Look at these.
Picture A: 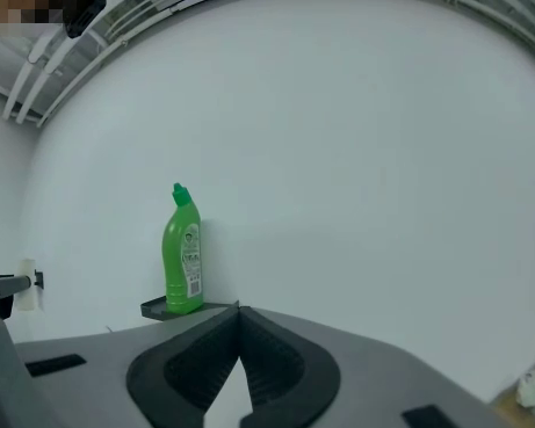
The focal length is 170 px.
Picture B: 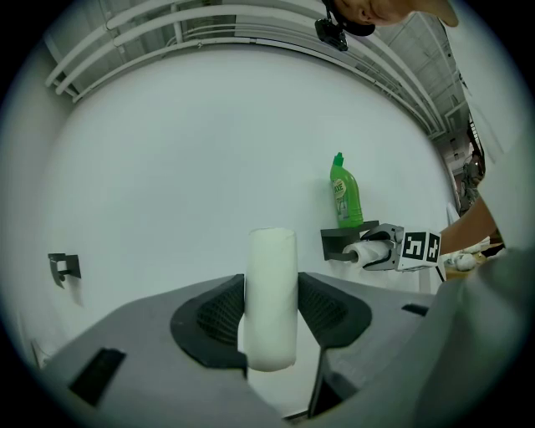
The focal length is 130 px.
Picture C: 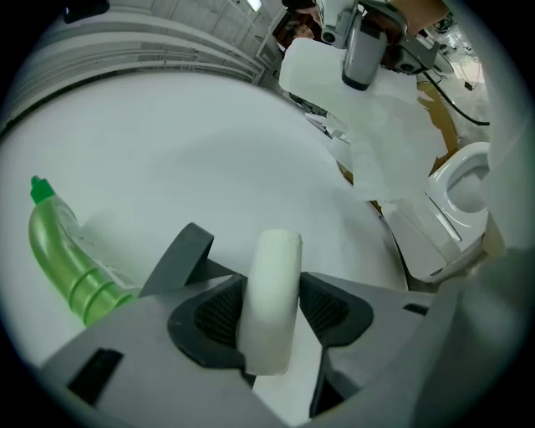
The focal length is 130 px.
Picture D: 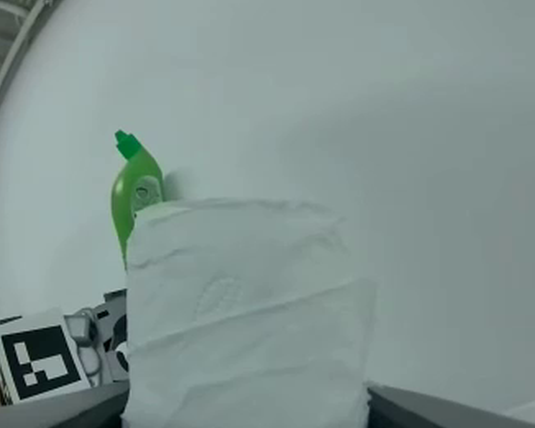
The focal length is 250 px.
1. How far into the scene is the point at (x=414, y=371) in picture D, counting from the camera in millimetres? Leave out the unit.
217
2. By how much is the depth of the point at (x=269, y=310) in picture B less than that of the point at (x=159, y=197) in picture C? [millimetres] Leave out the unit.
77
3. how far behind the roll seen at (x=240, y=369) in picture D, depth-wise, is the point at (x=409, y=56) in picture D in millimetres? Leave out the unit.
183
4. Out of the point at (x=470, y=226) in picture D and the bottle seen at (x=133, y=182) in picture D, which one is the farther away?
bottle seen at (x=133, y=182) in picture D
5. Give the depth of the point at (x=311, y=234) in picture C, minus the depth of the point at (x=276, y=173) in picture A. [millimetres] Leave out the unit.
-80
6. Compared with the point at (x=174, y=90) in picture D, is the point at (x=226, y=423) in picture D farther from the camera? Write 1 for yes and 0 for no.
0
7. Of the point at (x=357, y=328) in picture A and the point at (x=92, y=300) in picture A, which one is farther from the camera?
point at (x=92, y=300) in picture A
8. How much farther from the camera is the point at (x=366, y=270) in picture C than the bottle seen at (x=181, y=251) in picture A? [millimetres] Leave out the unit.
42
